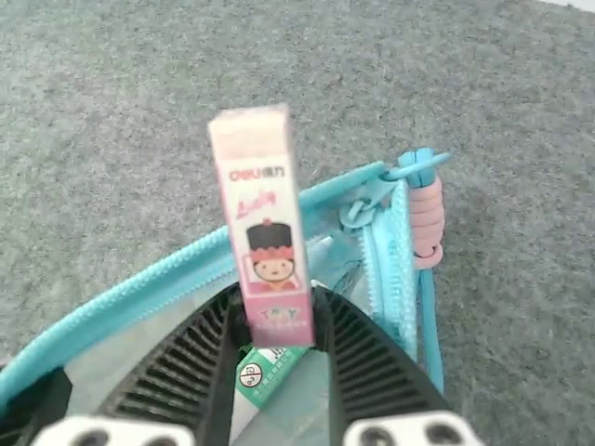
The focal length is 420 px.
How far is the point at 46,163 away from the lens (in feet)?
1.31

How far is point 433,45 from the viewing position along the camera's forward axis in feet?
1.41

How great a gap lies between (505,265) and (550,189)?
0.09m

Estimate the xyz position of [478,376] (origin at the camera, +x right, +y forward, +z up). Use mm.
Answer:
(117, 286, -104)

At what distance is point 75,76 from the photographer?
0.45 metres

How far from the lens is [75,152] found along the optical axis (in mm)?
404

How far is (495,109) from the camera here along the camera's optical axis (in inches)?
15.39

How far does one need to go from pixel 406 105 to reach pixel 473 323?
8.37 inches

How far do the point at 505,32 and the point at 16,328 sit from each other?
1.695 feet

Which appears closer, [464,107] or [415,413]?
[415,413]

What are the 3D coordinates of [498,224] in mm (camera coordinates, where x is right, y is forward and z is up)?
(157, 342, -1)

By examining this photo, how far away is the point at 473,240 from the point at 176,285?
0.27 metres

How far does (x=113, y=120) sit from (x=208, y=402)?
1.317 ft

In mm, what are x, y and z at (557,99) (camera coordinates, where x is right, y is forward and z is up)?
(233, 389, 115)

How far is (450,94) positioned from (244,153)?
35.2 cm

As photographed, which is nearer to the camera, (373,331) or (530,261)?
(373,331)

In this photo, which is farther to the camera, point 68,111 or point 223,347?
point 68,111

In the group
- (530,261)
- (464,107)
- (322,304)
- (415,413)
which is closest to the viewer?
(415,413)

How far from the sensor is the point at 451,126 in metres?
0.39

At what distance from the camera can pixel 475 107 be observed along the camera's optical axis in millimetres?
395

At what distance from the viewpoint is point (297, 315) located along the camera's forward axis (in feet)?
0.40

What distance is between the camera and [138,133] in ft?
1.38

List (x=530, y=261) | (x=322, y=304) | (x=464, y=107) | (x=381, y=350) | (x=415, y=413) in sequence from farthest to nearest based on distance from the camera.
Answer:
1. (x=464, y=107)
2. (x=530, y=261)
3. (x=322, y=304)
4. (x=381, y=350)
5. (x=415, y=413)
